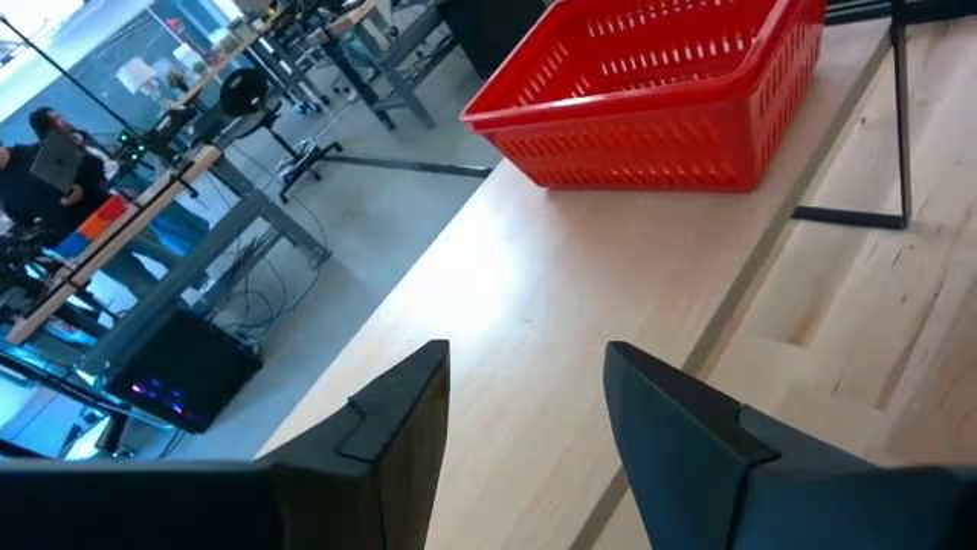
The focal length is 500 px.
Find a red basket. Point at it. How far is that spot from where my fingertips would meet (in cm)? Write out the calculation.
Where the fingertips would meet: pixel (537, 365), depth ≈ 11.0 cm
Red basket: pixel (643, 97), depth ≈ 19.4 cm
Ahead = object depth - fingertip depth = 19.4 - 11.0 = 8.4 cm
Right of the fingertips ≈ 5.0 cm
Down from the fingertips ≈ -9.1 cm
Total distance = sqrt(ahead^2 + right^2 + down^2) = sqrt(8.4^2 + 5.0^2 + (-9.1)^2) = 13.4 cm
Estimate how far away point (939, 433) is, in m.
0.245
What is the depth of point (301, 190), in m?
3.890
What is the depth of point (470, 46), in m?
3.027
